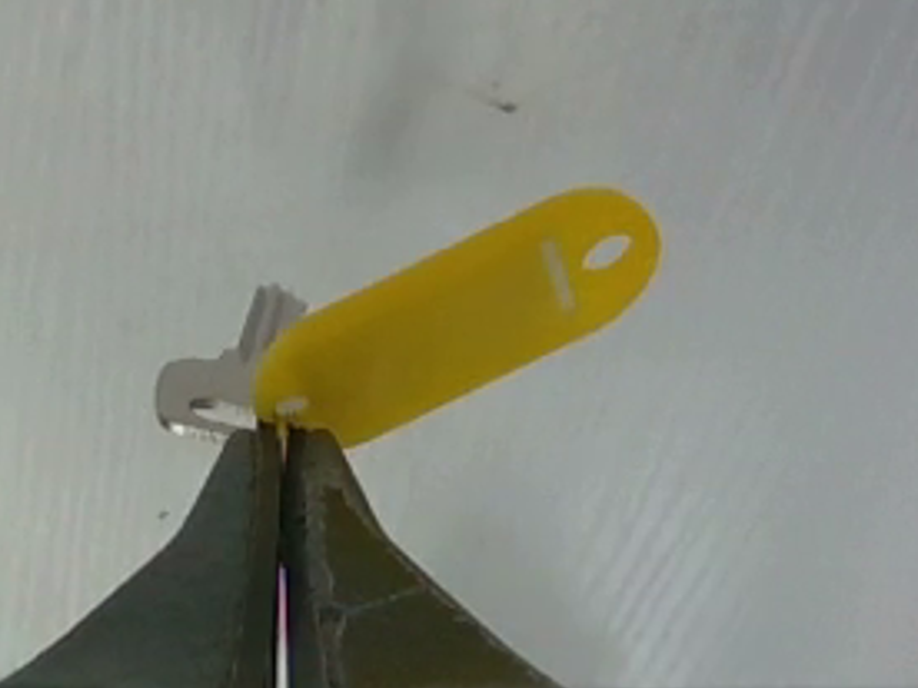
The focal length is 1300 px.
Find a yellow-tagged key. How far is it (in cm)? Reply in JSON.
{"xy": [557, 270], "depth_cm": 15.0}
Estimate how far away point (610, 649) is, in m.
0.287
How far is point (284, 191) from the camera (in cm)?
22.4
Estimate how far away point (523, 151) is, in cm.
22.0
